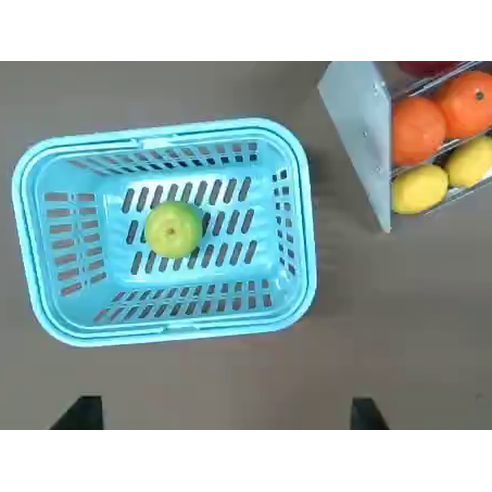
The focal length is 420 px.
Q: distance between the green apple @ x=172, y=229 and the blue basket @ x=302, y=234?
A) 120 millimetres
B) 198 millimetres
B)
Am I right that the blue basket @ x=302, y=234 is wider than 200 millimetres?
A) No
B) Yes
B)
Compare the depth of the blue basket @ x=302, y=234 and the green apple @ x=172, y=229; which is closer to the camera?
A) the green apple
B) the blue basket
B)
